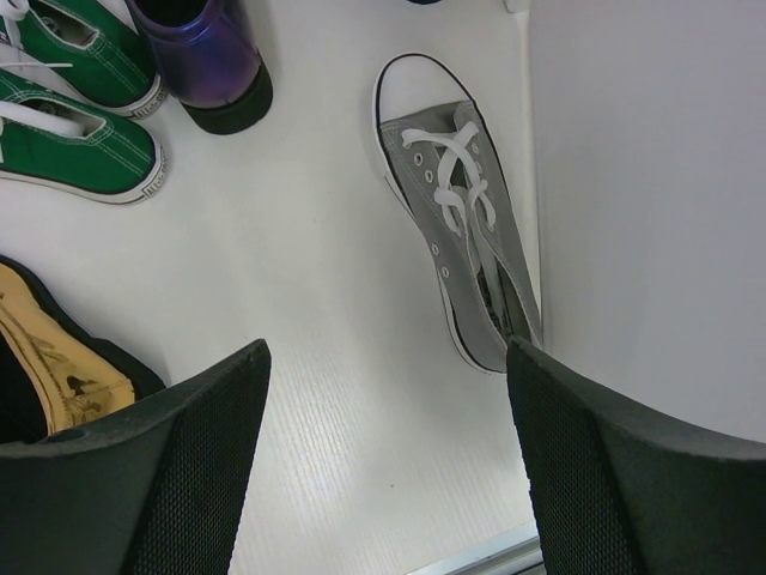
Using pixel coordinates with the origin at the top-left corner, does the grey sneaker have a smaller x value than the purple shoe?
No
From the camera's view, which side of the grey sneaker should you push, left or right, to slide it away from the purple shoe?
Left
